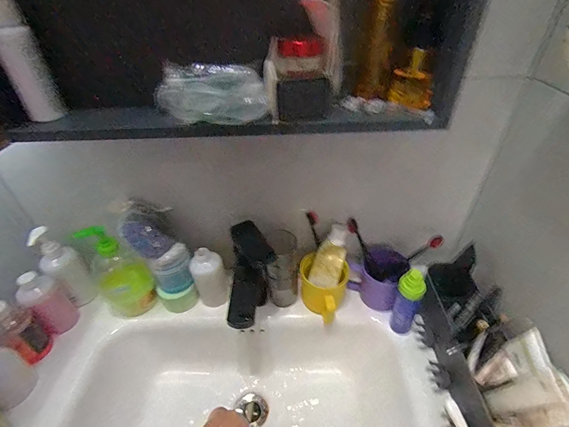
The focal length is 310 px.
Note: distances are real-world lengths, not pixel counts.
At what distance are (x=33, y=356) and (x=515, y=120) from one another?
0.845 m

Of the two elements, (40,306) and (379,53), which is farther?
(40,306)

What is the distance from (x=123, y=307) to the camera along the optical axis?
57.7 cm

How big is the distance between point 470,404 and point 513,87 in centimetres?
45.0

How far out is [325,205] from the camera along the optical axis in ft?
2.105

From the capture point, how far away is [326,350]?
58.8cm

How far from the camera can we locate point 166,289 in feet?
1.828

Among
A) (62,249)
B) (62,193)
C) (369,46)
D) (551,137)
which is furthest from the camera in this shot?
(62,249)

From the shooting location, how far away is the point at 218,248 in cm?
62.5

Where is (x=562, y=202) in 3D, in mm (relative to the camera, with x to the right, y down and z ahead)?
(382, -15, 425)

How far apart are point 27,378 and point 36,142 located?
0.362m

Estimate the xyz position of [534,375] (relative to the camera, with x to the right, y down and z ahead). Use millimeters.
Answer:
(301, 195, 372)

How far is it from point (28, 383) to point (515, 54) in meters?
0.842

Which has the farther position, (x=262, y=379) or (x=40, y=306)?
(x=262, y=379)

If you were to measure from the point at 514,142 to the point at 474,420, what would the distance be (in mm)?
402

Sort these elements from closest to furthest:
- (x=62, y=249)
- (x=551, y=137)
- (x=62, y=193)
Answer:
(x=551, y=137) → (x=62, y=193) → (x=62, y=249)

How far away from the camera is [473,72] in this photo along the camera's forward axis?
444 millimetres

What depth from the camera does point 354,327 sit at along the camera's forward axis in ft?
1.918

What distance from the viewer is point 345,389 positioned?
21.58 inches

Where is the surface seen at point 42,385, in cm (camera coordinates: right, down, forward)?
(-40.9, 29.0, 52.1)

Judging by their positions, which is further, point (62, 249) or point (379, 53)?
point (62, 249)

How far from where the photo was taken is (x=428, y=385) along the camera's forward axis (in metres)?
0.484

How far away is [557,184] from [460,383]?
0.319m
